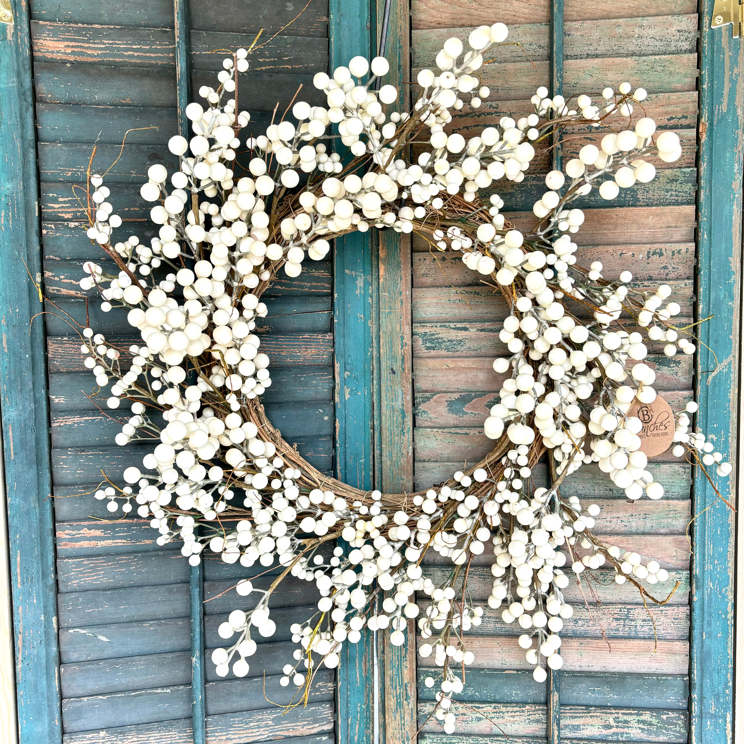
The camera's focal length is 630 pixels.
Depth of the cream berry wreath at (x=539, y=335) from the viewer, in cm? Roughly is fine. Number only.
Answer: 57
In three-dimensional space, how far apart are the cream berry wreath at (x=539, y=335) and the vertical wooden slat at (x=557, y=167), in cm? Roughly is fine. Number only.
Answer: 17
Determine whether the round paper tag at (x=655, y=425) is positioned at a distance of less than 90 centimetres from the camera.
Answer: Yep
